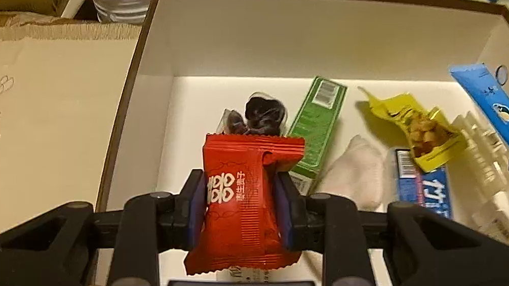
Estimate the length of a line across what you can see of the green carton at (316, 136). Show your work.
Physical span ≈ 3.1 cm
Endpoints: (290, 127), (332, 142)
Apparent span = √((332 - 290)² + (142 - 127)²) = 45 px
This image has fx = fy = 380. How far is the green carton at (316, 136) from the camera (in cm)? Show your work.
Distance from the camera = focal length · physical span / apparent span = 380 · 3.1 / 45 = 26.2 cm
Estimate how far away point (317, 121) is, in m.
0.264
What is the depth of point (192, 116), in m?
0.350
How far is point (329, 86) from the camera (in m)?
0.304
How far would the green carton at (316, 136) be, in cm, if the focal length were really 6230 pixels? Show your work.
Distance from the camera = focal length · physical span / apparent span = 6230 · 3.1 / 45 = 429.2 cm
